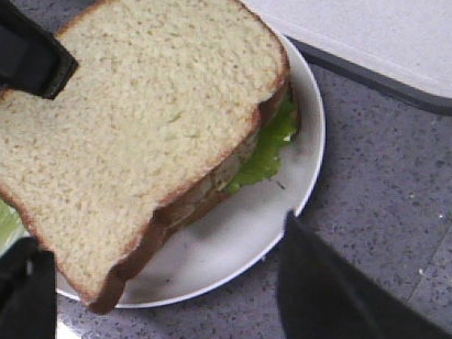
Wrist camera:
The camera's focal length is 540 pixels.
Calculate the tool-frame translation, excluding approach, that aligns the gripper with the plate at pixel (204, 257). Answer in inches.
right 0.8in / down 3.1in
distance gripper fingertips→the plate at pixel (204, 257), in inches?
5.8in
